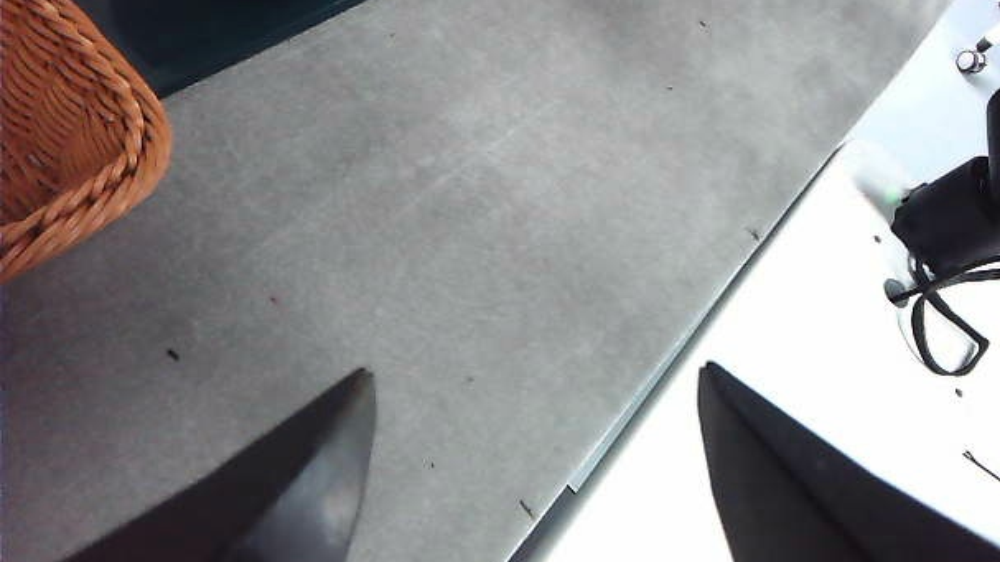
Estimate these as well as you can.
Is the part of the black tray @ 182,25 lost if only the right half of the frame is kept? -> Yes
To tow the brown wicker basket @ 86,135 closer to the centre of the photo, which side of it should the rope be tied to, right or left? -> Right
